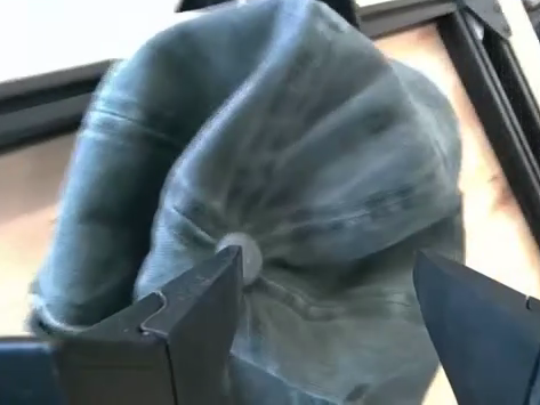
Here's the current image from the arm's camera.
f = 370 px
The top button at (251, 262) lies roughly 27 millimetres from the fingertips.
